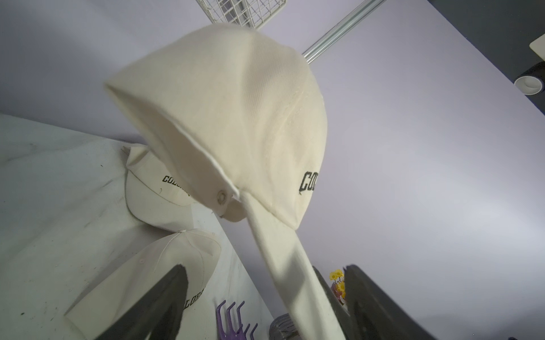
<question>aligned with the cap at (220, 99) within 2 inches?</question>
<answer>no</answer>
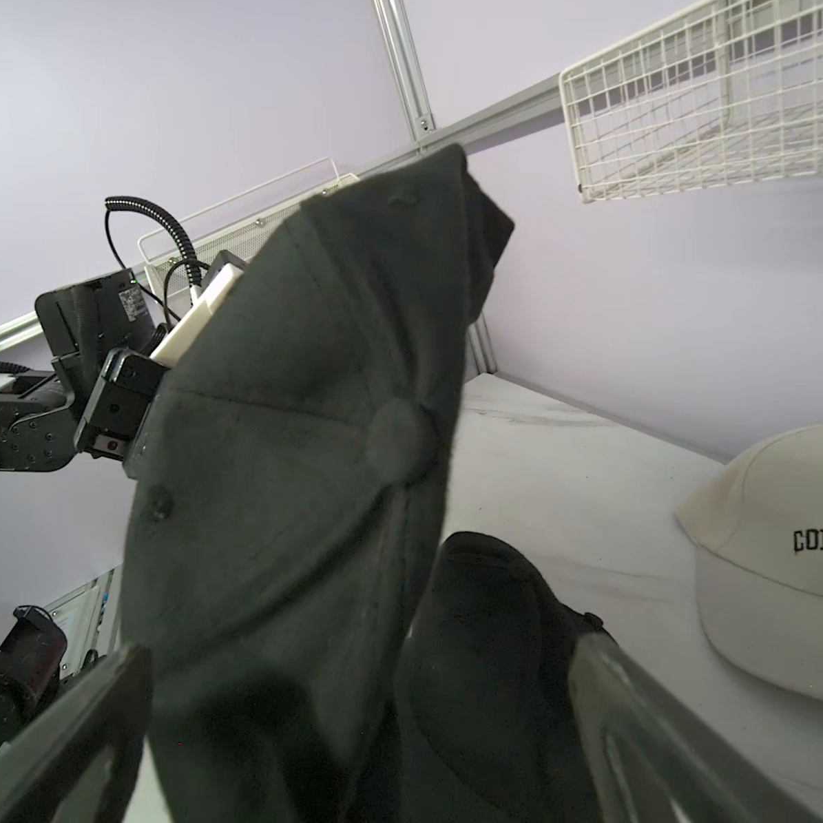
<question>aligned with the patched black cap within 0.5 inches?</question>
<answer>no</answer>
